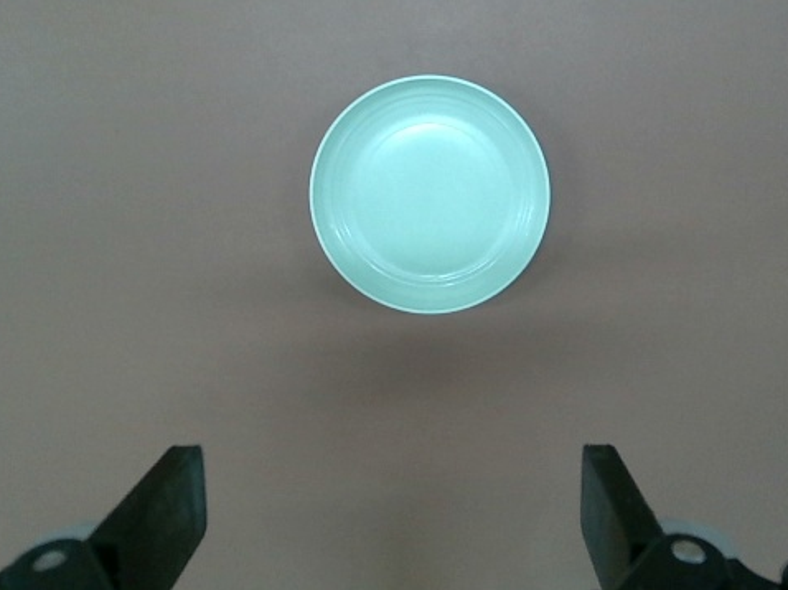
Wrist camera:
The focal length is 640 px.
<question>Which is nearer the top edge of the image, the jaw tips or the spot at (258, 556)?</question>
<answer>the jaw tips</answer>
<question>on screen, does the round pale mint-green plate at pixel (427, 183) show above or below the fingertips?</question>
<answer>above</answer>
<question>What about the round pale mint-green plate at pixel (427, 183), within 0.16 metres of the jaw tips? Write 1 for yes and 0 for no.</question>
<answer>0</answer>
